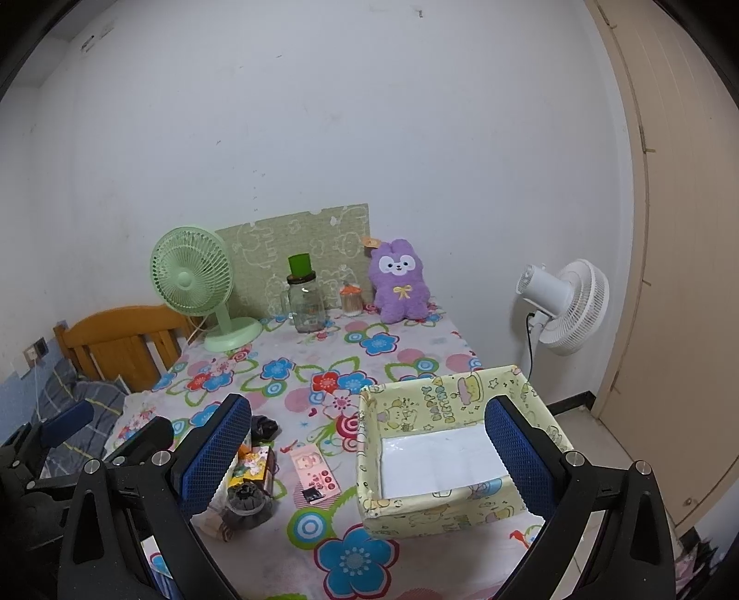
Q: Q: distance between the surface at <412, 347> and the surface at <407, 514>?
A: 40.5 cm
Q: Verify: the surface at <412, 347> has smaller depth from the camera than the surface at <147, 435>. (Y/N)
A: N
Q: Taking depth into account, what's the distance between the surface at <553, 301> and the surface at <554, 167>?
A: 44.5 cm
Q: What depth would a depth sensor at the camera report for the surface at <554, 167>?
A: 66.8 cm
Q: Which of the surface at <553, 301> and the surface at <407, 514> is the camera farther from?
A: the surface at <553, 301>
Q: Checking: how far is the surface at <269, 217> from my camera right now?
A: 70.5 cm
